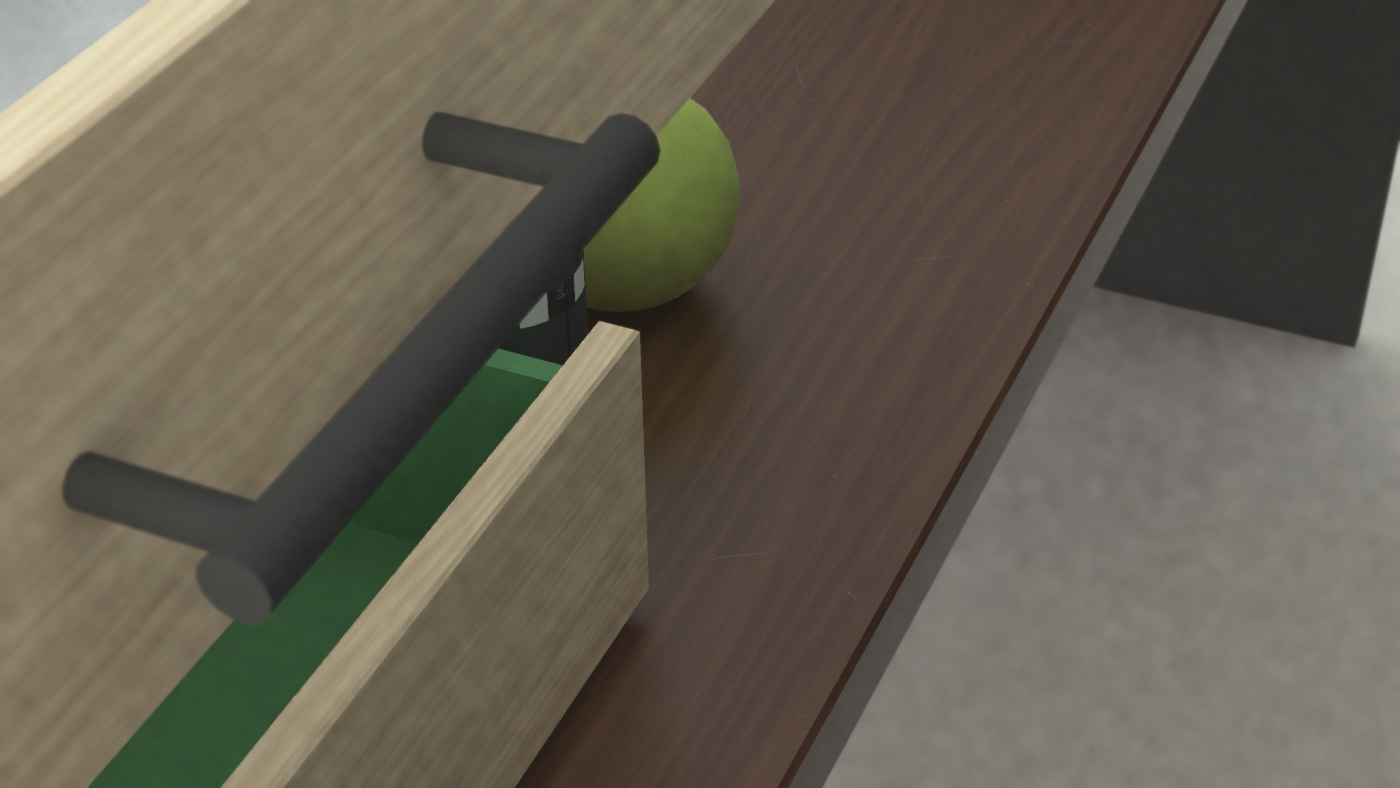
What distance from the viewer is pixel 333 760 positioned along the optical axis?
18.85 inches

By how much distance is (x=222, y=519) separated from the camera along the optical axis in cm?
28.0

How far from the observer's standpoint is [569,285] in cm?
64.2

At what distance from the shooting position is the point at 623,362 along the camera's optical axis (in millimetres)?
580

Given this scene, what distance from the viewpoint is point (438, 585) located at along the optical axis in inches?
19.99

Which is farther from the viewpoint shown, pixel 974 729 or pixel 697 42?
pixel 974 729

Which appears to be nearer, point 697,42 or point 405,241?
point 405,241

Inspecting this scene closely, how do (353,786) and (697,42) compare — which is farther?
(353,786)

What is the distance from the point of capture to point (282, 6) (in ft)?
1.013

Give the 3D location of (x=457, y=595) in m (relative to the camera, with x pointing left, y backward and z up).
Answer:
(0.056, -0.518, -0.047)

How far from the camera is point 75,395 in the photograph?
286 mm

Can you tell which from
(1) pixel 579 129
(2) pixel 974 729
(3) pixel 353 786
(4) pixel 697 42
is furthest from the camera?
(2) pixel 974 729

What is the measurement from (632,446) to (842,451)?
0.389 ft

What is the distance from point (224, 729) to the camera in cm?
59.7

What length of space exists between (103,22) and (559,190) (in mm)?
192

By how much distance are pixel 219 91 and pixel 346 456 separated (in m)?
0.054

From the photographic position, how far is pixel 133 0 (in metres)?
0.494

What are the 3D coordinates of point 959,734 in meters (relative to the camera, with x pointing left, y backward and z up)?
(-0.191, -1.644, -0.251)

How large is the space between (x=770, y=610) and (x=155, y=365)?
0.362 metres

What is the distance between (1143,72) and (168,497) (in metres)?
0.667

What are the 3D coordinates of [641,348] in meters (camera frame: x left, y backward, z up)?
(0.020, -0.746, 0.015)

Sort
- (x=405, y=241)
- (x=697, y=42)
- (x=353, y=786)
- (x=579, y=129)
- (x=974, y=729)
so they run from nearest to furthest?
(x=405, y=241), (x=579, y=129), (x=697, y=42), (x=353, y=786), (x=974, y=729)

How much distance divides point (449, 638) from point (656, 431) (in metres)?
0.201
